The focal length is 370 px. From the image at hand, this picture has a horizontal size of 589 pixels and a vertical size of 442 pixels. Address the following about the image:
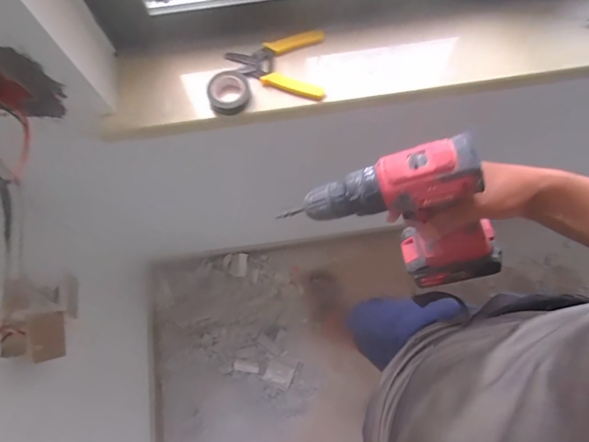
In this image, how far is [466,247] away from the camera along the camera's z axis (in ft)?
1.455

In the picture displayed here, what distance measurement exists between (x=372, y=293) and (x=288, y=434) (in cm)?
53.5

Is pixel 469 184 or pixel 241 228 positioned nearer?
pixel 469 184

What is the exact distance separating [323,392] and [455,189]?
109.5 cm

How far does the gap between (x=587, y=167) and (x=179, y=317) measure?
161.3 centimetres

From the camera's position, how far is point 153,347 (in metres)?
1.246

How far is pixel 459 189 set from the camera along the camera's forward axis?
0.326 meters

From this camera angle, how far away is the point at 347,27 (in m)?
0.551

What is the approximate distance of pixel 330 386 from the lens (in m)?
1.246

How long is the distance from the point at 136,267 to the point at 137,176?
1.052 ft

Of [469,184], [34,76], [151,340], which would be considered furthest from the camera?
[151,340]

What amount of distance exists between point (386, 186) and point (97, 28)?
440mm

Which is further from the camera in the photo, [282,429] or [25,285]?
[282,429]

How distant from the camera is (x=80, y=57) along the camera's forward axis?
434 mm

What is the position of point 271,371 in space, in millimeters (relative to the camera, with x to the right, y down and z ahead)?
(-78, 508, 1251)

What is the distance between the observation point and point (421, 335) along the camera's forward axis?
52.9 cm

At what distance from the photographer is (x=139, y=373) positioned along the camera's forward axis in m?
1.202

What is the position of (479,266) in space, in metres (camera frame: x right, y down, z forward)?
(0.232, 0.057, 0.467)

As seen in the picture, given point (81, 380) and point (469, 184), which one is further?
point (81, 380)

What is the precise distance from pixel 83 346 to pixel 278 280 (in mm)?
650

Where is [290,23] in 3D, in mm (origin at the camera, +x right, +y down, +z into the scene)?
(-7, -291, 540)

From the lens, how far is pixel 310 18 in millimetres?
535

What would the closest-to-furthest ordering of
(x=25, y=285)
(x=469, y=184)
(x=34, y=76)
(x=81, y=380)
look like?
1. (x=469, y=184)
2. (x=34, y=76)
3. (x=25, y=285)
4. (x=81, y=380)
